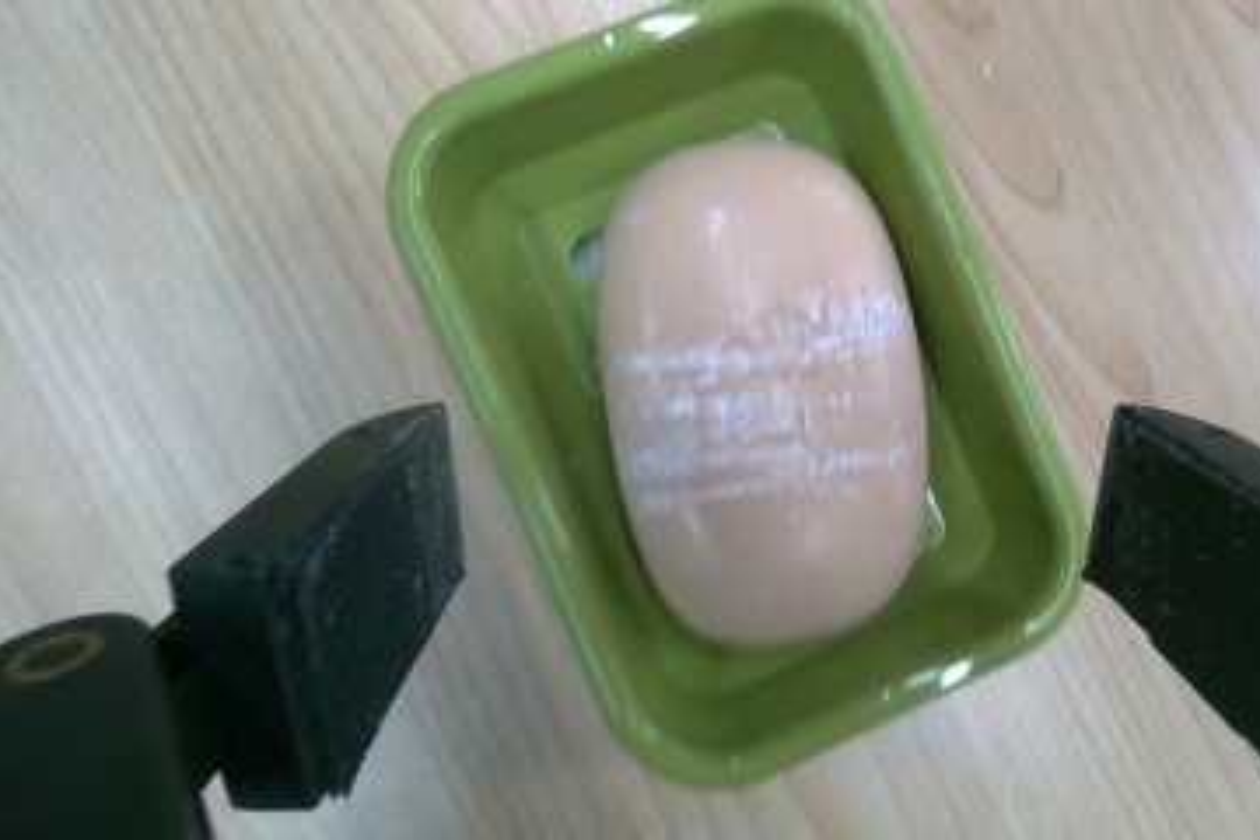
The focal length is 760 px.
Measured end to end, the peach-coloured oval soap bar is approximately 8.9 cm.
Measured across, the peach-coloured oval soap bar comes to 5.5 cm.
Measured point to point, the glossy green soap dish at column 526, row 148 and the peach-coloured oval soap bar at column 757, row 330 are 5.7 cm apart.
